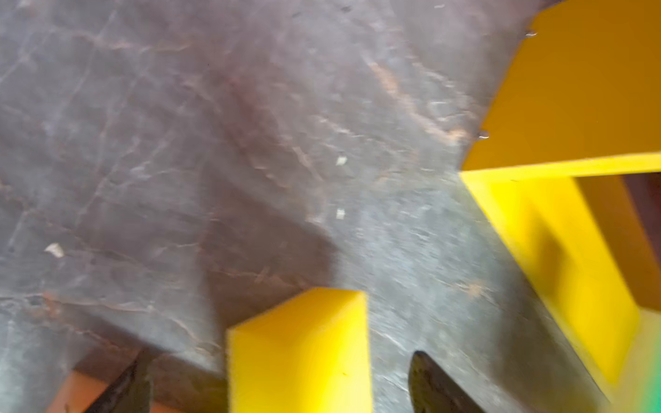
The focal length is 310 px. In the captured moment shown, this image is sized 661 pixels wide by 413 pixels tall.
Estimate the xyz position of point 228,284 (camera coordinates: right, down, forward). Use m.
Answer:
(-0.049, 0.035, 0.146)

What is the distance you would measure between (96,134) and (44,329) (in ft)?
0.233

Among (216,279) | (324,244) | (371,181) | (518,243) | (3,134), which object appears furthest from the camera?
(518,243)

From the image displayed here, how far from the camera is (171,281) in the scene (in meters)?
0.131

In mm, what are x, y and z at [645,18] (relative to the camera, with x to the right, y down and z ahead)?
(204, -117, 240)

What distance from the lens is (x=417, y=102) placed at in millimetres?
232

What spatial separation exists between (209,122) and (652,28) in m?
0.280

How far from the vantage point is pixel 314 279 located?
17.7 cm

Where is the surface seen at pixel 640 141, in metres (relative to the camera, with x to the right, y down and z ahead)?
(0.154, -0.032, 0.186)

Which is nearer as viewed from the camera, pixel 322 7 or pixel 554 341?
pixel 322 7

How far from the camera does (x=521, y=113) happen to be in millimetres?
257

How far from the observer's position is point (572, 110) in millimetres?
227

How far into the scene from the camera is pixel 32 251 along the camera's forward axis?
100mm

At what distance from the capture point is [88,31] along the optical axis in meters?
0.110

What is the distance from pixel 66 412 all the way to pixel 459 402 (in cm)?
12.5

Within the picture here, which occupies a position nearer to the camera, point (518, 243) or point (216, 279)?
point (216, 279)

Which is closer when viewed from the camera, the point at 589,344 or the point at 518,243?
the point at 518,243

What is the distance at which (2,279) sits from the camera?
0.095 metres

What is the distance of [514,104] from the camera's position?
10.56 inches

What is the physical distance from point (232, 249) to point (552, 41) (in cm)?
30.8

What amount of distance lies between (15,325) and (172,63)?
0.113m

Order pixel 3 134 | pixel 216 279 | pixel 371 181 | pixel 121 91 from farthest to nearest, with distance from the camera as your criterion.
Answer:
pixel 371 181 > pixel 216 279 > pixel 121 91 > pixel 3 134

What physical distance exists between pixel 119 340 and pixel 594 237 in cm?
43.9
